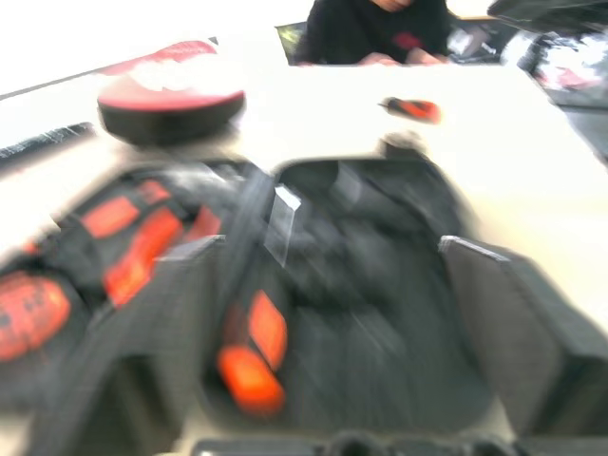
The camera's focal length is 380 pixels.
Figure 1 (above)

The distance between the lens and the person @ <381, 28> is 1.004 m.
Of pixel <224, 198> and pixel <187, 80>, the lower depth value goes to pixel <224, 198>.
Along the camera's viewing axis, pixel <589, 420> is 0.063 m out.
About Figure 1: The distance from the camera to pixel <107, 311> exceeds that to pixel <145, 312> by 0.128 m.
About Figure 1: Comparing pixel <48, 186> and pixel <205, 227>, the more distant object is pixel <48, 186>.
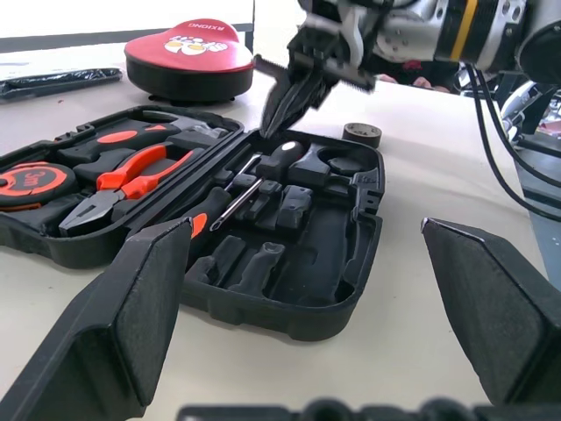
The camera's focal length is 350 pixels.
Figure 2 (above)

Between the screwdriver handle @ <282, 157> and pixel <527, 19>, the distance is 0.223 m.
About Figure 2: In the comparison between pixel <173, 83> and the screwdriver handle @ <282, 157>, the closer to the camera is the screwdriver handle @ <282, 157>.
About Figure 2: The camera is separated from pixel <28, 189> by 0.233 m.
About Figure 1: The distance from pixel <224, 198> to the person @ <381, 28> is 0.926 m.
